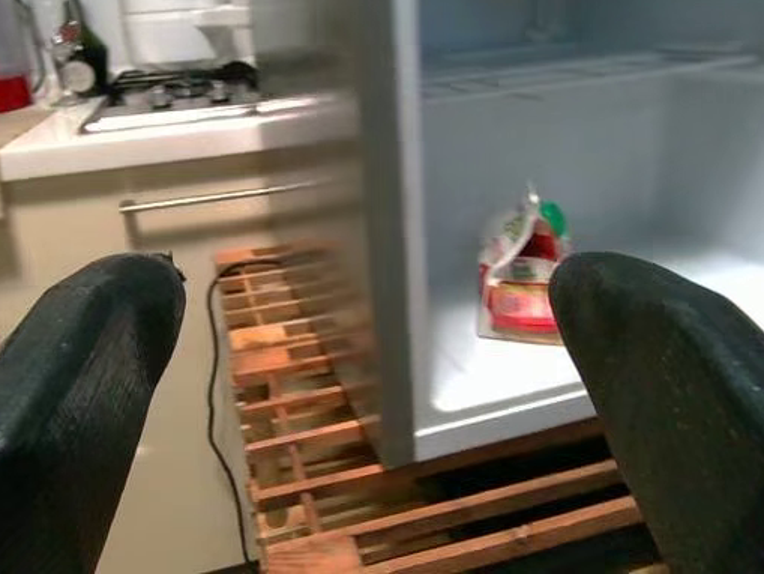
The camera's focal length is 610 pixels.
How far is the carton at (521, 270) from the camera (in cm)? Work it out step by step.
Physical size: about 12.0 cm
Endpoints: (516, 342), (528, 186)
Size in pixels = sqrt((528 - 516)^2 + (342 - 186)^2) = 156 px
Depth = focal length * physical size / size in pixels = 610 * 12.0 / 156 = 46.9 cm
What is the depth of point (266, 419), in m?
0.486
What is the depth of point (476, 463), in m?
0.417
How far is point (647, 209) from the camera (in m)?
0.626
